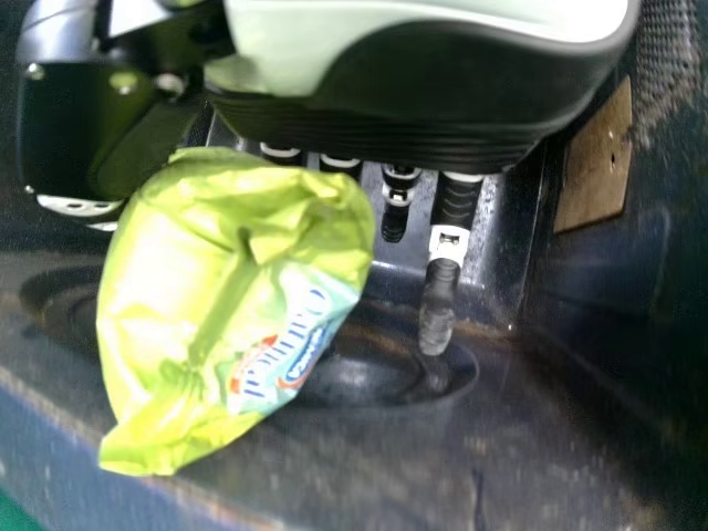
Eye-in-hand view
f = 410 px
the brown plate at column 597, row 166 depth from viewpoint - 18 centimetres
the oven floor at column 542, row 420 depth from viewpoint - 12 centimetres
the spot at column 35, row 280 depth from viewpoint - 15 centimetres
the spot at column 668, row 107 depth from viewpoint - 11 centimetres
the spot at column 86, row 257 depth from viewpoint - 23 centimetres
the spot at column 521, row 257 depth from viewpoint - 32 centimetres
